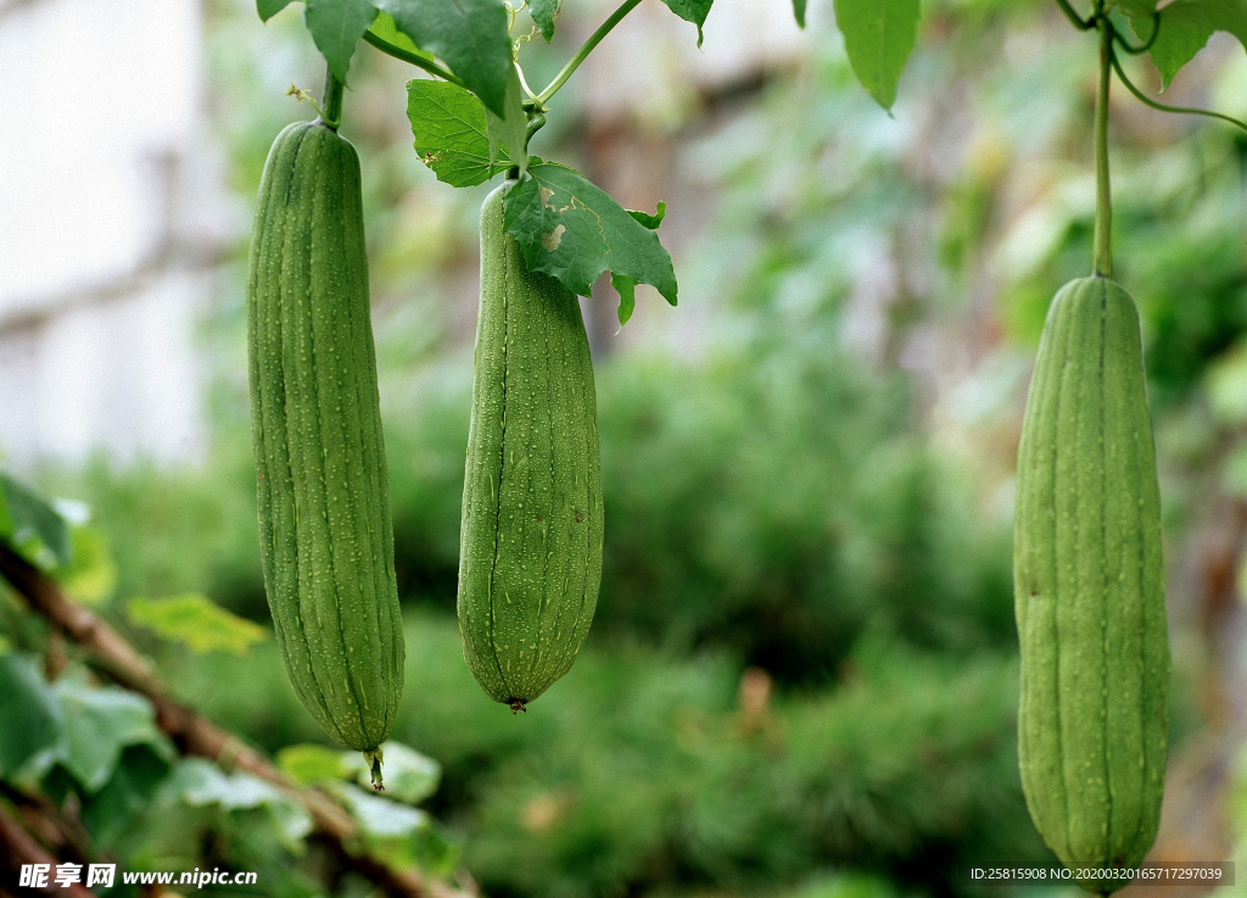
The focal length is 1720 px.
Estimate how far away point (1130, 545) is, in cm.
78.0
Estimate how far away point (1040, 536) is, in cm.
79.5
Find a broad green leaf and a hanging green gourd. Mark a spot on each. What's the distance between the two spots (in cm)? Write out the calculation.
Broad green leaf: pixel (581, 232), depth ≈ 72.8 cm
Hanging green gourd: pixel (322, 438), depth ≈ 71.0 cm
Difference in the image plane ≈ 13.8 cm
Depth difference = 72.8 - 71.0 = 1.8 cm
Straight-line distance = √(difference in the image plane² + depth difference²) = √(13.8² + 1.8²) = 13.9 cm
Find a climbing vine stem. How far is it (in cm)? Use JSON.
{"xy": [1103, 157], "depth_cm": 82.5}
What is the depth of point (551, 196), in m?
0.731
